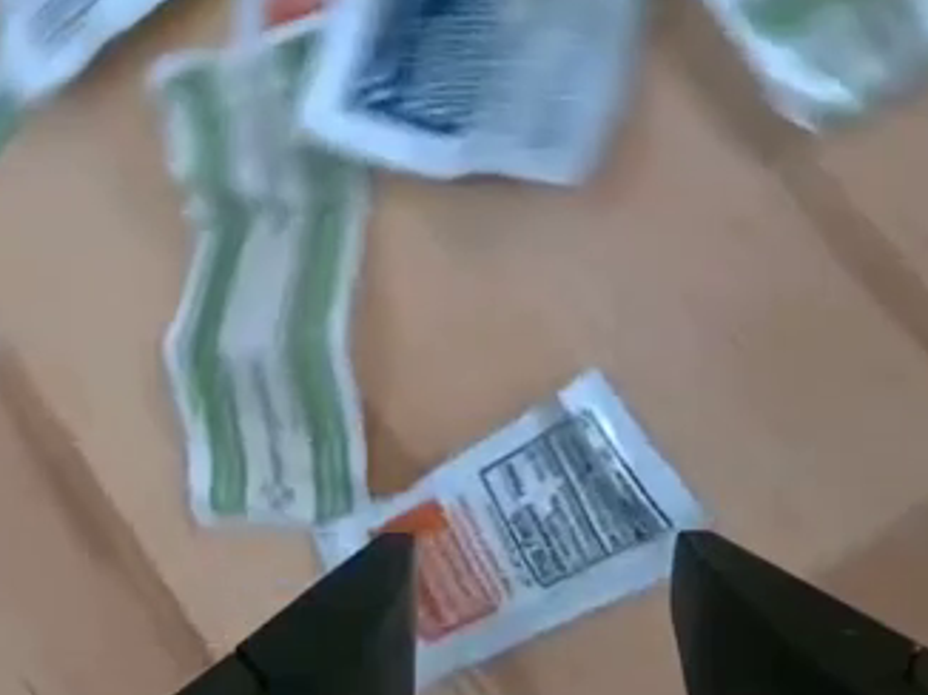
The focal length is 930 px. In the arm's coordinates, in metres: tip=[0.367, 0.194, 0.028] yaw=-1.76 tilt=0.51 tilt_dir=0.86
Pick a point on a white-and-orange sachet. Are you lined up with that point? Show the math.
White-and-orange sachet: at (525, 528)
Where the gripper would land: (631, 511)
Gap right in the image ≈ -0.017 m
Gap up in the image ≈ -0.003 m
Image right, in the arm's axes = (cos(yaw), sin(yaw)) = (cos(-1.76), sin(-1.76)) = (-0.188, -0.982)
Image up, in the arm's axes = (-sin(yaw), cos(yaw)) = (0.982, -0.188)
Move = gap right × image right + gap up × image up = -0.017 × (-0.188, -0.982) + (-0.003) × (0.982, -0.188) = (0.000, 0.017) m
Target = tip + move = (0.367, 0.194) + (0.000, 0.017) = (0.367, 0.211) m
Length of the move = √(0.000² + 0.017²) = 0.017 m
Lined up (within 0.02 m)? 0.017 < 0.02, so yes
